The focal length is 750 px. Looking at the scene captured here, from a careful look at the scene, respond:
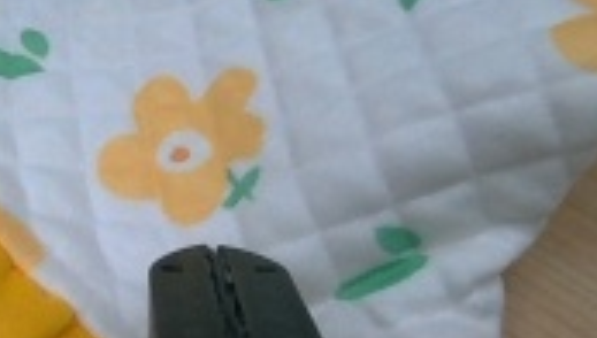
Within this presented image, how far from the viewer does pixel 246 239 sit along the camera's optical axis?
116 mm

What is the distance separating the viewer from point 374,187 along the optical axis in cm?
11.8

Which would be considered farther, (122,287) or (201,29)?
(201,29)

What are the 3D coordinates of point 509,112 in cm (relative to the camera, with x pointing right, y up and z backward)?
(3.0, 0.8, -11.9)

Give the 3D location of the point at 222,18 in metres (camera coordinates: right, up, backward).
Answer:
(-0.014, 0.027, -0.139)

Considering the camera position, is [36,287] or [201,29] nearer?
[36,287]

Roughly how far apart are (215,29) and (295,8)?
14mm

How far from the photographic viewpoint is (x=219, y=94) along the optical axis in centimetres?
13.1

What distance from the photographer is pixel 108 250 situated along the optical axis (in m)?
0.114

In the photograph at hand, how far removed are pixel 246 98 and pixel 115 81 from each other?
0.95 inches

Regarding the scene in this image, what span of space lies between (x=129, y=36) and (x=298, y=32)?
3.1 centimetres

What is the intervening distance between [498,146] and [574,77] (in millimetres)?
14

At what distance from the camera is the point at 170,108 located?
0.427 feet

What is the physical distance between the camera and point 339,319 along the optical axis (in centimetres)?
11.2

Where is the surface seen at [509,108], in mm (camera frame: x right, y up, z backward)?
(30, 8, -119)

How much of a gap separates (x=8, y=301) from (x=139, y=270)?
0.021 m

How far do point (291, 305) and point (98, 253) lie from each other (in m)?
0.040

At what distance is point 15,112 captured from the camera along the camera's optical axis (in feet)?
0.418

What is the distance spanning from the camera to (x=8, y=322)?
101 mm

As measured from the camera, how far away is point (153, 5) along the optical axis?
14.3 centimetres
